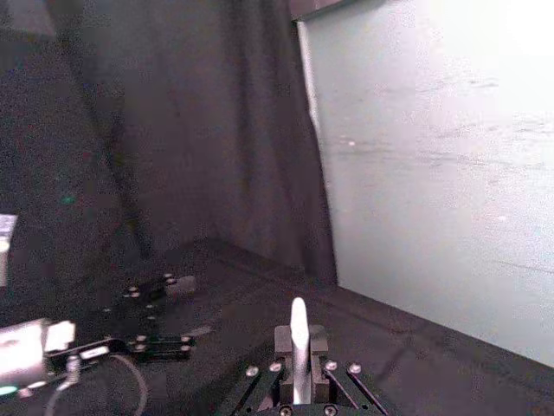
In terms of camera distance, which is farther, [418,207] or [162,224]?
[162,224]

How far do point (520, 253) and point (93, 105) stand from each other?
0.870 m

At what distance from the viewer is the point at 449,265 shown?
0.729m

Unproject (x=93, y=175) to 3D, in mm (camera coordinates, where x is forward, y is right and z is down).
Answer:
(712, -384, -69)

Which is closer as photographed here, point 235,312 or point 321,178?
point 235,312

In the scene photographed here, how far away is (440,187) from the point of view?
0.690 m

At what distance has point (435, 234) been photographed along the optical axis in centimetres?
72.9

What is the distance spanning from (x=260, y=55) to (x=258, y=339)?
62.8 cm

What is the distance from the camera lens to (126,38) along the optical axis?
0.685m

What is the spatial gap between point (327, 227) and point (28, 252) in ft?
2.229

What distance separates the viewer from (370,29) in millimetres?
687

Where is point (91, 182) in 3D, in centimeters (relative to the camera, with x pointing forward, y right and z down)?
(71.3, -39.0, -5.5)

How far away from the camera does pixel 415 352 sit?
0.402m

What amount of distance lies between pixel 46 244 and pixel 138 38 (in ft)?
1.522

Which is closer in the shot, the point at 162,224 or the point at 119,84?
the point at 119,84

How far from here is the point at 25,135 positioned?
0.633 meters

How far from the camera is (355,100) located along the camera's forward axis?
0.769 meters

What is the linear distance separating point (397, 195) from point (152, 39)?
625mm

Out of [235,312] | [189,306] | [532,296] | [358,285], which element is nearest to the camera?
[235,312]

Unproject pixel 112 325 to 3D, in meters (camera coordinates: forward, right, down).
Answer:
(0.342, -0.166, 0.118)

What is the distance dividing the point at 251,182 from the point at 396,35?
458 millimetres

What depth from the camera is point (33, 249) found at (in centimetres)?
68.1

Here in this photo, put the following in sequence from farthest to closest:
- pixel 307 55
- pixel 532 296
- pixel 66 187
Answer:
pixel 307 55 > pixel 66 187 > pixel 532 296
